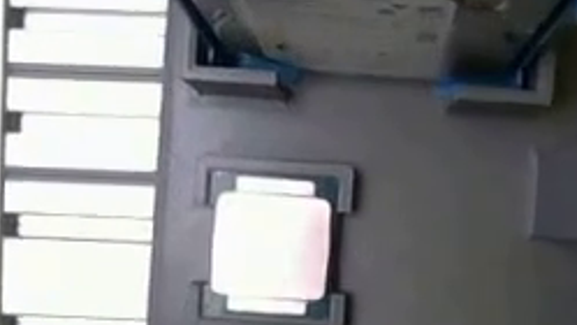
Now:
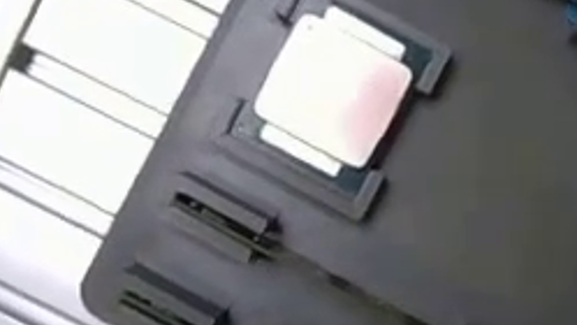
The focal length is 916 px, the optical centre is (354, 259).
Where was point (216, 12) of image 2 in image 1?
[149, 218]
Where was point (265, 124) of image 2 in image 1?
[227, 297]
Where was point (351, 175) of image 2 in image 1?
[317, 307]
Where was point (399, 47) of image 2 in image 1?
[309, 185]
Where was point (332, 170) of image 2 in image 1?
[300, 310]
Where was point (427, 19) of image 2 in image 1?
[323, 150]
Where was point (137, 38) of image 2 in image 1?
[94, 267]
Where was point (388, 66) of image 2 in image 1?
[307, 205]
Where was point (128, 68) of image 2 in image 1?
[97, 295]
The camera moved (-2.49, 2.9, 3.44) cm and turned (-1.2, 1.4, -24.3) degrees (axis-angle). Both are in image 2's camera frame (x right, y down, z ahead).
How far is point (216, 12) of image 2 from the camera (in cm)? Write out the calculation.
In image 1: (149, 218)
Lens distortion: small
Corrected for the turn = (149, 218) rotated by (1.2, -1.4, 24.3) degrees = (165, 113)
Parallax in y = 113 − 12 = 101 px
Pixels from centre = 113 − 259 = -146 px
Depth = (focal length × move down − pixels from centre × move ahead) ÷ parallax = (916 × 2.9 − (-146) × 3.44) ÷ 101 = (2656.4 − (-502.24)) ÷ 101 = 3158.64 ÷ 101 = 31.3 cm
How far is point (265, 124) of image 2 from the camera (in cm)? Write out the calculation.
In image 1: (227, 297)
Lens distortion: small
Corrected for the turn = (227, 297) rotated by (1.2, -1.4, 24.3) degrees = (204, 218)
Parallax in y = 218 − 124 = 94 px
Pixels from centre = 218 − 259 = -41 px
Depth = (focal length × move down − pixels from centre × move ahead) ÷ parallax = (916 × 2.9 − (-41) × 3.44) ÷ 94 = (2656.4 − (-141.04)) ÷ 94 = 2797.44 ÷ 94 = 29.8 cm
